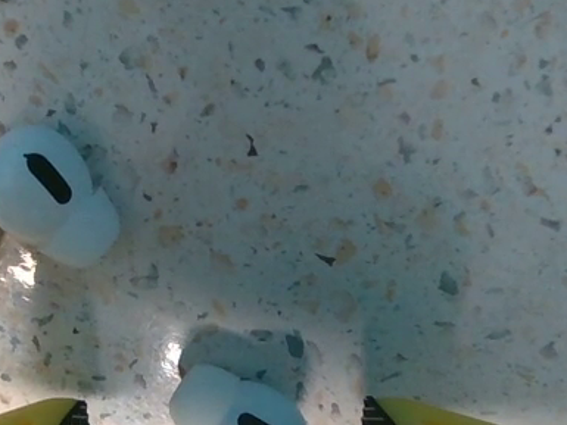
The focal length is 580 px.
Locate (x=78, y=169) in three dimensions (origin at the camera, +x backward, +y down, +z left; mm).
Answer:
(-79, -6, 29)

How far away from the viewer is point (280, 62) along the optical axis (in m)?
0.083

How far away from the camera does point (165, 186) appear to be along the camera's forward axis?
8.8 cm

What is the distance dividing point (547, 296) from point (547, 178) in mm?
20

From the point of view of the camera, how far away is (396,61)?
0.276ft

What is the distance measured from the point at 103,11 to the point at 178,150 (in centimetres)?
2.3

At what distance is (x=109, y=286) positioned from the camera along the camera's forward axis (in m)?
0.093

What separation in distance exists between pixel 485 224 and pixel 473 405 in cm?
3.3

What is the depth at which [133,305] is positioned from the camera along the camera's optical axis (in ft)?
0.308

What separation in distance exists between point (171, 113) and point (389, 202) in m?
0.036

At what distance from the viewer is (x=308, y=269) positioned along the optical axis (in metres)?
0.094

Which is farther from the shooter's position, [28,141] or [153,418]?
[153,418]

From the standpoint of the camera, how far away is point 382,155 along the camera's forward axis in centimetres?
8.8

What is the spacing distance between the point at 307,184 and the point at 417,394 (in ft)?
0.139

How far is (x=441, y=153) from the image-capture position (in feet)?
0.291

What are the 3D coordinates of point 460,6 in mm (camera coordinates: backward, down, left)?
(-82, -28, -24)

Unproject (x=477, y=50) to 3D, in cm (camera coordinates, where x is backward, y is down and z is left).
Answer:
(-8.4, -2.3, -2.7)

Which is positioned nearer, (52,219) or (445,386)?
(52,219)

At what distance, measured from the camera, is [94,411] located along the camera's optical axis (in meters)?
0.100

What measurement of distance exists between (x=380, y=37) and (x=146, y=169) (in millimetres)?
39
